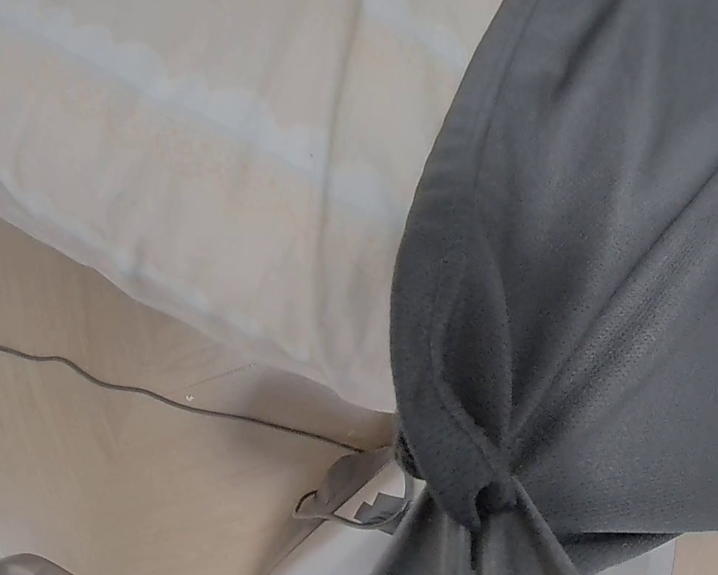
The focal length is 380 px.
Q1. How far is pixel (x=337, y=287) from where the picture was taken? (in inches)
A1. 5.4 inches

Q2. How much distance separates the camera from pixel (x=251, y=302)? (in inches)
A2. 5.7 inches

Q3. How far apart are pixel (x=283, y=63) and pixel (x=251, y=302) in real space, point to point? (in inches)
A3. 3.5 inches

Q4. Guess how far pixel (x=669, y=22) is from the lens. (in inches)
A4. 5.7 inches

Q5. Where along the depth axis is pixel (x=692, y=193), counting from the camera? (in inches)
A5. 5.3 inches

